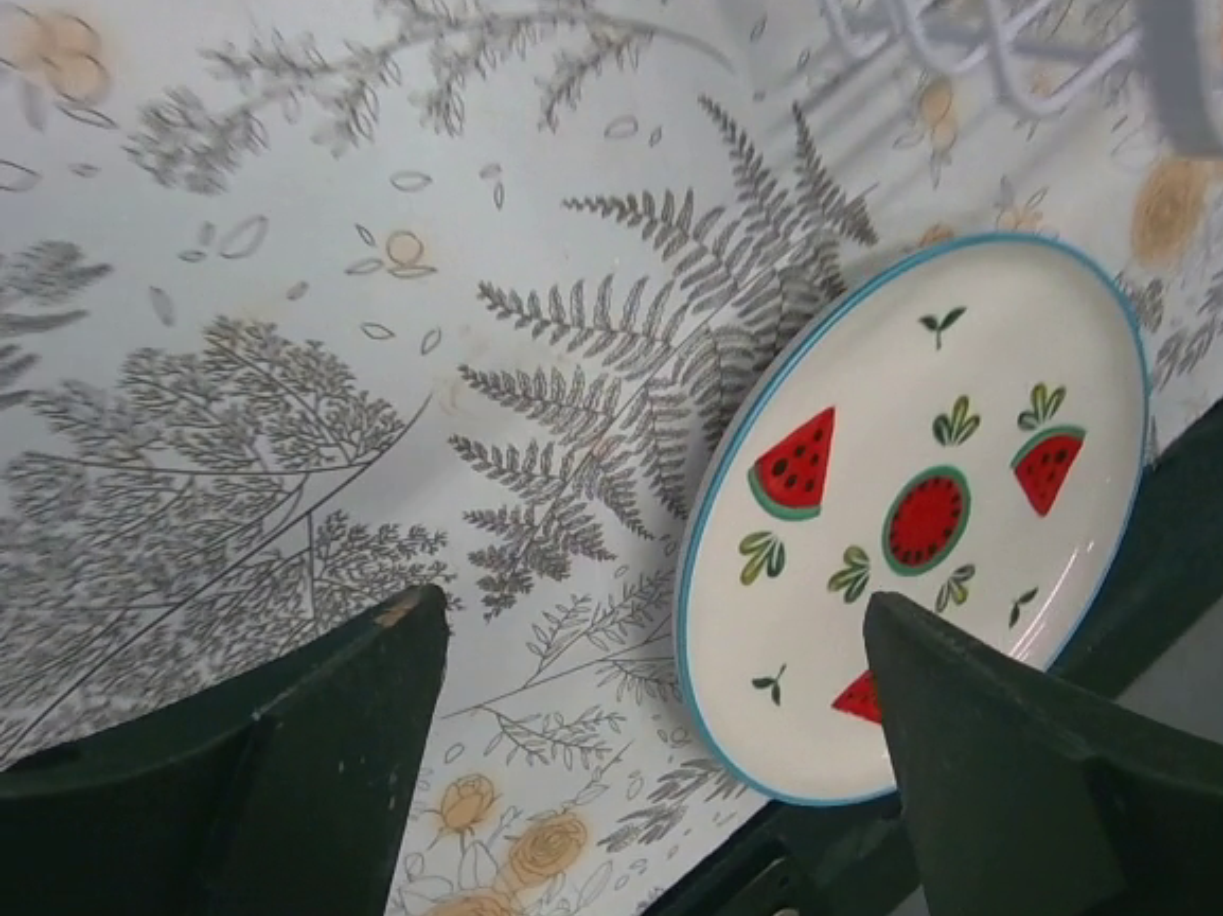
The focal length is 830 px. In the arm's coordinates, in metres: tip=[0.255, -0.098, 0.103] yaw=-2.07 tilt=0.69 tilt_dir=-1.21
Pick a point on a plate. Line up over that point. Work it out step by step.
Plate: pixel (935, 448)
Going straight down, the gripper lands at: (509, 476)
Gap right in the image ≈ 0.148 m
Gap up in the image ≈ -0.013 m (measured in the arm's xy plane; from this camera angle, the point appears above the landing spot)
Image right, in the arm's axes = (cos(yaw), sin(yaw)) = (cos(-2.07), sin(-2.07)) = (-0.479, -0.878)
Image up, in the arm's axes = (-sin(yaw), cos(yaw)) = (0.878, -0.479)
Move = gap right · image right + gap up · image up = 0.148 · (-0.479, -0.878) + (-0.013) · (0.878, -0.479) = (-0.082, -0.124) m
Goal = tip + move = (0.255, -0.098) + (-0.082, -0.124) = (0.173, -0.222) m
Length of the move = √((-0.082)² + (-0.124)²) = 0.149 m
Lined up already (within 0.02 m)? 0.149 ≥ 0.02, so no
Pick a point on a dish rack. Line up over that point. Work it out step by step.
Dish rack: pixel (1171, 43)
Going straight down, the gripper lands at: (509, 476)
Gap right in the image ≈ 0.233 m
Gap up in the image ≈ 0.116 m
Image right, in the arm's axes = (cos(yaw), sin(yaw)) = (cos(-2.07), sin(-2.07)) = (-0.479, -0.878)
Image up, in the arm's axes = (-sin(yaw), cos(yaw)) = (0.878, -0.479)
Move = gap right · image right + gap up · image up = 0.233 · (-0.479, -0.878) + 0.116 · (0.878, -0.479) = (-0.010, -0.260) m
Goal = tip + move = (0.255, -0.098) + (-0.010, -0.260) = (0.245, -0.358) m
Length of the move = √((-0.010)² + (-0.260)²) = 0.260 m
Lined up already (within 0.02 m)? 0.260 ≥ 0.02, so no
